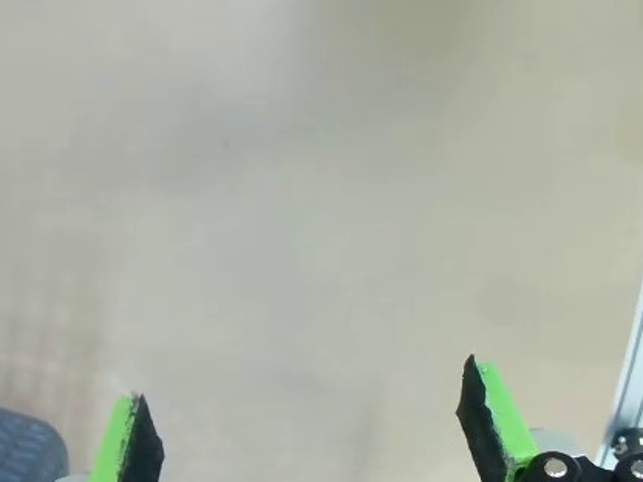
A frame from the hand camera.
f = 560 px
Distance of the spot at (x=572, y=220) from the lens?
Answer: 295 millimetres
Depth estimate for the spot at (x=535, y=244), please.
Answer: 292 millimetres
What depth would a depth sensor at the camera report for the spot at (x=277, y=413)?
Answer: 278 millimetres
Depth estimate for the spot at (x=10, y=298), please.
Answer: 254 millimetres
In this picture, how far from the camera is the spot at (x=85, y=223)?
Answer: 257 millimetres
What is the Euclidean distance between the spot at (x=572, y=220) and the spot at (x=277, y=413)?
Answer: 193 millimetres
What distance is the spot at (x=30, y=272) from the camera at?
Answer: 255 millimetres
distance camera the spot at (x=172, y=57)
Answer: 258 millimetres
